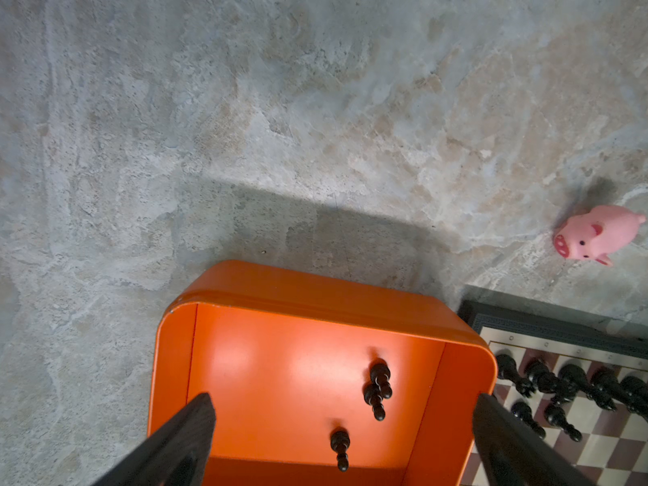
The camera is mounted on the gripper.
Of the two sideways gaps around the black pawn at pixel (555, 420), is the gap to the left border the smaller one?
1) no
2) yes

1

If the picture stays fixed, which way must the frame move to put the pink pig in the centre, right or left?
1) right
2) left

1

